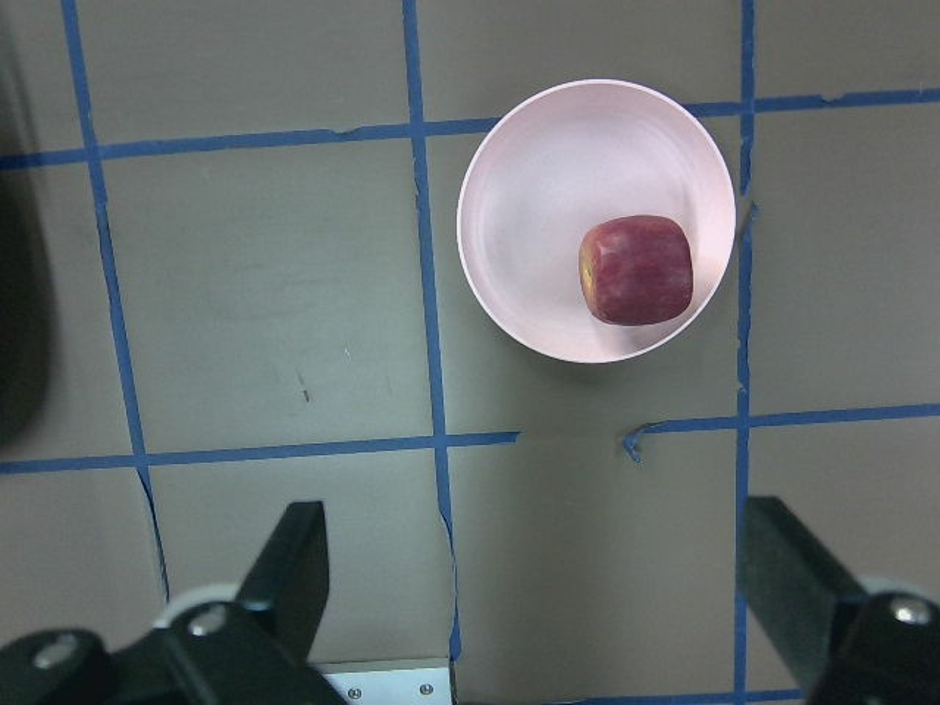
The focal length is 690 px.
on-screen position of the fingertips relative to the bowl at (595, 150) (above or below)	below
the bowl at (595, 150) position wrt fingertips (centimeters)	right by 6, up by 11 and forward by 37
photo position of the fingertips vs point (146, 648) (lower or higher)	higher
